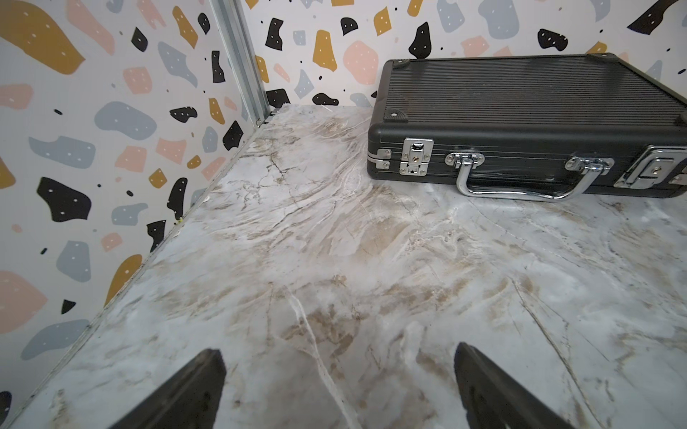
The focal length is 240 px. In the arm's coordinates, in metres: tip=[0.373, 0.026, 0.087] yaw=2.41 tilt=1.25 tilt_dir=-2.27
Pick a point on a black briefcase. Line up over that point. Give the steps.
Black briefcase: pixel (552, 127)
Going straight down, the gripper lands at: (349, 403)
Gap right in the picture ≈ 0.189 m
Gap up in the picture ≈ 0.177 m
Picture right, in the arm's axes = (cos(yaw), sin(yaw)) = (cos(2.41), sin(2.41)) = (-0.744, 0.668)
Picture up, in the arm's axes = (-sin(yaw), cos(yaw)) = (-0.668, -0.744)
Move = gap right × picture right + gap up × picture up = 0.189 × (-0.744, 0.668) + 0.177 × (-0.668, -0.744) = (-0.259, -0.005) m
Goal = tip + move = (0.373, 0.026) + (-0.259, -0.005) = (0.114, 0.021) m
Distance to move = √((-0.259)² + (-0.005)²) = 0.259 m
Lined up already (within 0.02 m)? 0.259 ≥ 0.02, so no
